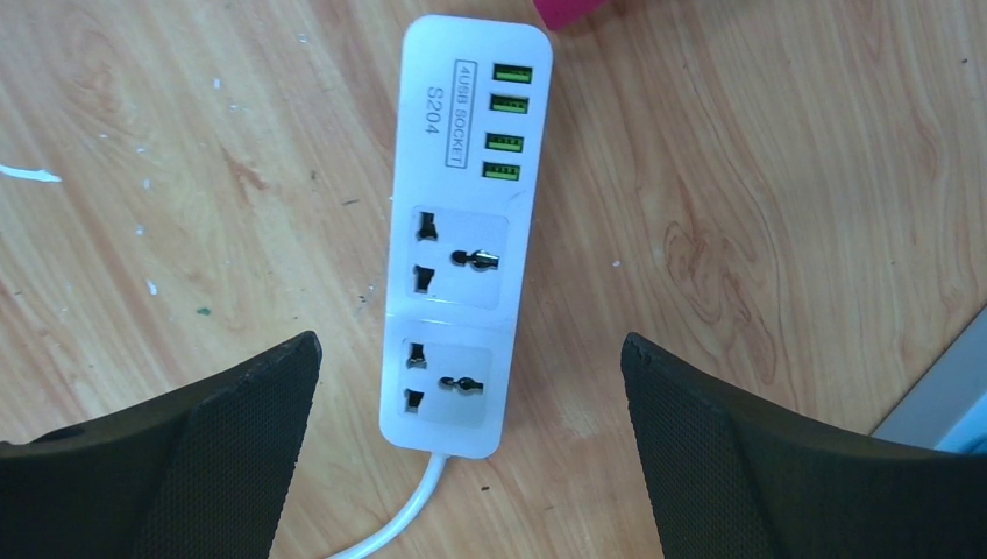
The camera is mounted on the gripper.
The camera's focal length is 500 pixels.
If the grey power strip located at (937, 419) were pushed a little toward the right edge of the frame, would it get farther from the centre? Answer: yes
If you're looking at the white USB power strip located at (477, 61) in the image and want to look at the grey power strip located at (937, 419) next, which way do you shift your gaze, left or right? Answer: right
